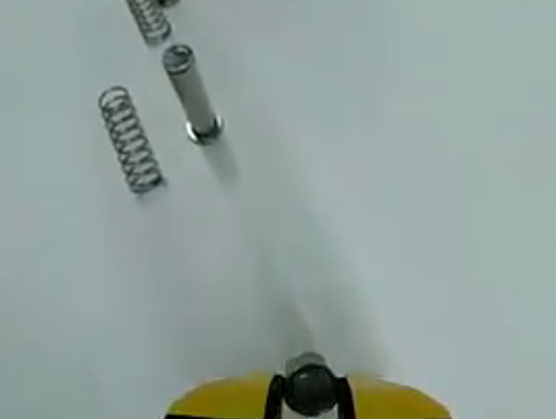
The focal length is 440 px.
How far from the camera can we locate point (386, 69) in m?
0.210

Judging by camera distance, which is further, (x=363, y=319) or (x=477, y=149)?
(x=477, y=149)

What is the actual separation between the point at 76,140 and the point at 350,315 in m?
0.154

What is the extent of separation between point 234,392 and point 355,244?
101mm

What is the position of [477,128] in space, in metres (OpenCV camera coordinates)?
(0.099, -0.040, 0.200)

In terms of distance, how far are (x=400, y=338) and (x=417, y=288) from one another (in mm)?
23

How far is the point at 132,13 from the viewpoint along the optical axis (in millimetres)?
224

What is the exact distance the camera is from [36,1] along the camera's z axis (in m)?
0.233

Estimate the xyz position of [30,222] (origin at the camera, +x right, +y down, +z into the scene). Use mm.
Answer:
(-121, 7, 192)

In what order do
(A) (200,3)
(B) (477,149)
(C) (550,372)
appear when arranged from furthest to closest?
(A) (200,3) → (B) (477,149) → (C) (550,372)

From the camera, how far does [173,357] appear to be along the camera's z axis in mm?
174

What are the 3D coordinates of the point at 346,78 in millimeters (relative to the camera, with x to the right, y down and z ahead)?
(34, -65, 209)

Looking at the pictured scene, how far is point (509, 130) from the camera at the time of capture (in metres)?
0.199

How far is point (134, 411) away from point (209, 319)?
0.053m

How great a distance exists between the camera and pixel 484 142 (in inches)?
7.79

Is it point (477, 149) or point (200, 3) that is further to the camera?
point (200, 3)

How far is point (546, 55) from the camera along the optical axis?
21.3 centimetres

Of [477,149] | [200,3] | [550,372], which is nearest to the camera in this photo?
[550,372]

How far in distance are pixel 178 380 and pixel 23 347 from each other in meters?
0.077

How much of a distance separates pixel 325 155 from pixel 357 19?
8.3 cm

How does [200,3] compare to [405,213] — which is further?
[200,3]

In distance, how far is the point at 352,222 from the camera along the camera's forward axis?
189mm

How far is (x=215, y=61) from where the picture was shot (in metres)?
0.213
